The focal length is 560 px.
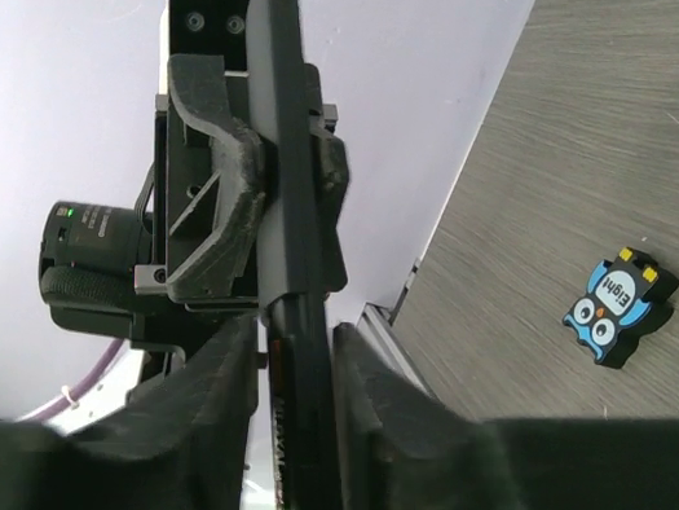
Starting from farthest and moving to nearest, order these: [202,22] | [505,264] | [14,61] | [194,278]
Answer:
[14,61] > [505,264] > [202,22] > [194,278]

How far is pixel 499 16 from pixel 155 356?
53.4 centimetres

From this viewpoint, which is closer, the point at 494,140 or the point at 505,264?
the point at 505,264

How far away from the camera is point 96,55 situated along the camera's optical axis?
563mm

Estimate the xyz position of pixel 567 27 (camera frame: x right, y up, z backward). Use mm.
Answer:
(206, 207, -525)

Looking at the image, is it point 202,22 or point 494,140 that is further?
point 494,140

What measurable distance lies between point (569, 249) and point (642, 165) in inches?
3.11

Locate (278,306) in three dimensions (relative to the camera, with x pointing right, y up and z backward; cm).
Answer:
(-1.4, -1.2, -12.8)

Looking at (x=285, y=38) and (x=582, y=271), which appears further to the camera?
(x=582, y=271)

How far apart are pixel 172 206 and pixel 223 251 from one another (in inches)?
2.20

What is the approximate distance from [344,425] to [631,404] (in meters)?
0.32

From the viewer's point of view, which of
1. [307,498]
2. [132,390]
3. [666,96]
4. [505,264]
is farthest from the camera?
[505,264]

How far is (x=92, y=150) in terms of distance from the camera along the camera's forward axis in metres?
0.59

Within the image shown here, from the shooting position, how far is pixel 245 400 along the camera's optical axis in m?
0.12

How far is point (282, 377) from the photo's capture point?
123 mm

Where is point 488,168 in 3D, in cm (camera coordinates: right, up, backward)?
(15.0, 8.7, -58.1)

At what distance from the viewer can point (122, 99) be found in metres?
0.58

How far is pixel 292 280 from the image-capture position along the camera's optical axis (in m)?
0.12

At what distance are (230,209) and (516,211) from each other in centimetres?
42.1

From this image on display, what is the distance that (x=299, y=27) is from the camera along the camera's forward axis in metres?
0.15

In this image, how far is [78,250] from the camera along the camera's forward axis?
26.8cm

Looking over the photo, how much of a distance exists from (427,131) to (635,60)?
0.866 feet

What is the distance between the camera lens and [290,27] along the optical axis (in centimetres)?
14.9
